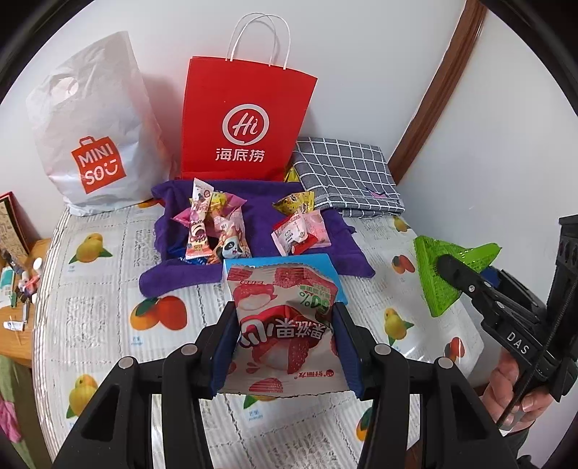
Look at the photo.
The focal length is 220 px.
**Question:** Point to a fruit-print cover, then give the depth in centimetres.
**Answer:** [108, 296], 23.9cm

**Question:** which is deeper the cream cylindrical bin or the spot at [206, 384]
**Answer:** Not visible

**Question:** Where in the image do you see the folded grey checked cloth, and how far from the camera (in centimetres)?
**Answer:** [347, 180], 52.2cm

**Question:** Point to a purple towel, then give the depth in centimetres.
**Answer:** [260, 213], 43.1cm

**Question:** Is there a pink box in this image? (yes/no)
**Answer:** No

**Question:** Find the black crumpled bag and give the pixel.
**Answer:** Not in the image

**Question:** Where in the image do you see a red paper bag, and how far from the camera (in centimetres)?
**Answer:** [246, 119], 33.6cm

